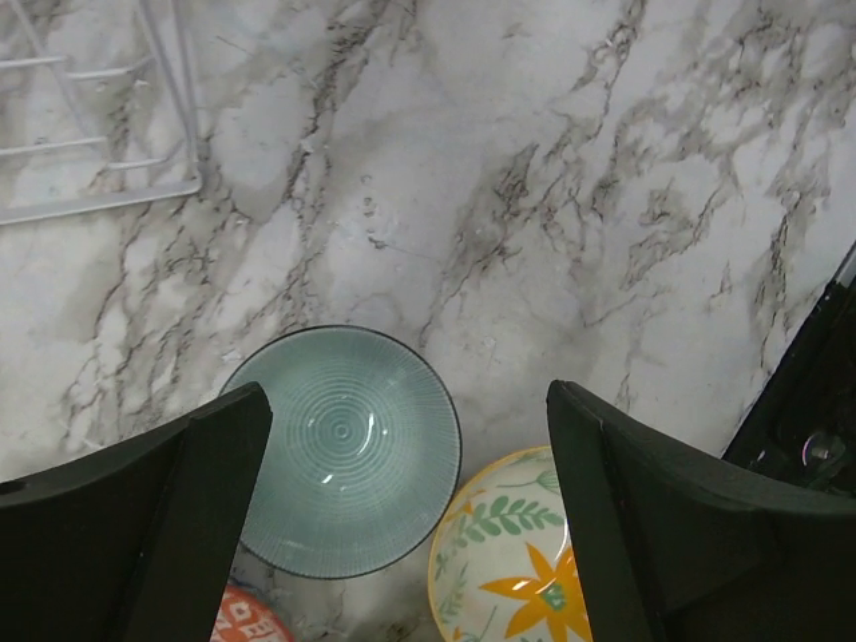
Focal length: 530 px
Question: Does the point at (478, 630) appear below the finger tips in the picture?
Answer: Yes.

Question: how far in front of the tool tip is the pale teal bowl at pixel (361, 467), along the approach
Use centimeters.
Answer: Close to 4.5 centimeters.

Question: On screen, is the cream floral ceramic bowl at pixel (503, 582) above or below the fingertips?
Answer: In the photo, the cream floral ceramic bowl at pixel (503, 582) is below the fingertips.

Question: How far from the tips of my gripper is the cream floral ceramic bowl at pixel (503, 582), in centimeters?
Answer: About 19.6 centimeters from the cream floral ceramic bowl at pixel (503, 582).

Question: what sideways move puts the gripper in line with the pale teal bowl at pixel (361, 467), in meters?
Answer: My estimate is 0.032 meters left.

